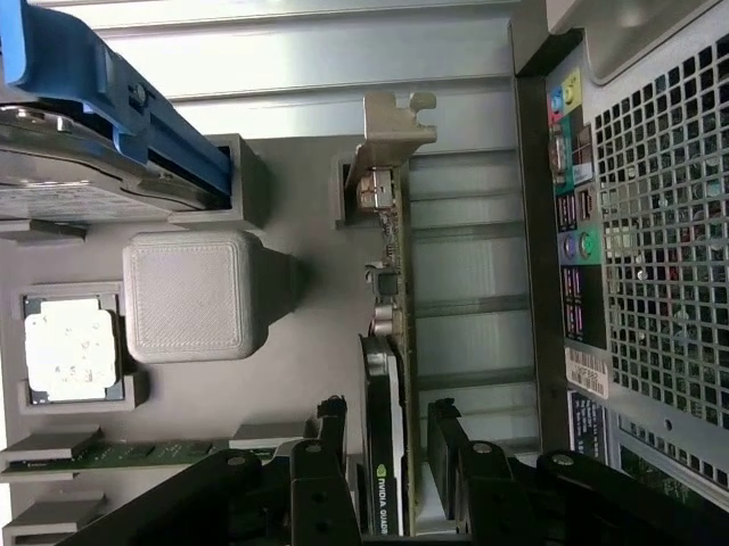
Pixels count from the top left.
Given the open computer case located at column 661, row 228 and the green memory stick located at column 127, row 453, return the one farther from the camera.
green memory stick
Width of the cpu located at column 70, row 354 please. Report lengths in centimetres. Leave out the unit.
4.5
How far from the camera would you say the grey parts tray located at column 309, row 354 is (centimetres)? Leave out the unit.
23.7
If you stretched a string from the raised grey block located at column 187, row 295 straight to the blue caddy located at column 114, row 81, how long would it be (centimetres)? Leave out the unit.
5.0
